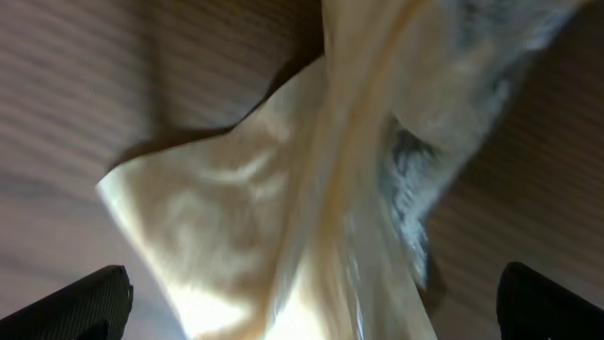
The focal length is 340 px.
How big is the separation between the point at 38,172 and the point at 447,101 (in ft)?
0.485

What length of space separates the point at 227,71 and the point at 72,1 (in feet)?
0.169

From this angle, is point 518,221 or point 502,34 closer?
point 502,34

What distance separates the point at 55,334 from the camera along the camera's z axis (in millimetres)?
67

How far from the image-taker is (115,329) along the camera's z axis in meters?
0.090

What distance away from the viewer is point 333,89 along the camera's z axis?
10.9 cm

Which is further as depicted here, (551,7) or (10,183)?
(10,183)

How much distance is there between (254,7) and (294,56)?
0.019 meters

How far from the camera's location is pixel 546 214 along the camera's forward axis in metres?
0.136

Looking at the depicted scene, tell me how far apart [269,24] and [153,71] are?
0.041 m

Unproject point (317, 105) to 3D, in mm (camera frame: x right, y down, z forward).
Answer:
(5, -21, 114)

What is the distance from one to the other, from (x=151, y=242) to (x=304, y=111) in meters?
0.074

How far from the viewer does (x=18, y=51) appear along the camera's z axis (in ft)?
0.354

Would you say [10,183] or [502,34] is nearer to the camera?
[502,34]

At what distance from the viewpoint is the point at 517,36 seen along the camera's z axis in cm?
10.6

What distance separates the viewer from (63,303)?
7.0cm

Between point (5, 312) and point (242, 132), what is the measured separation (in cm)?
14.2

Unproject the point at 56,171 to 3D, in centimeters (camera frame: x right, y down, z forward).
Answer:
(-9.2, 0.0, 12.5)

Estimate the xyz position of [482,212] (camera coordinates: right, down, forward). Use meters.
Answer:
(0.070, 0.016, 0.135)

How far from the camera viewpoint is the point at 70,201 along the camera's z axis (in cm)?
13.0

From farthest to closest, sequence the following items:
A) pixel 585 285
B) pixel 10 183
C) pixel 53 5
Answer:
pixel 585 285 → pixel 10 183 → pixel 53 5

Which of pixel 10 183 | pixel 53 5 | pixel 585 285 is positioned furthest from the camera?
pixel 585 285

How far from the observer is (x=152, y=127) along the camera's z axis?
11.9cm
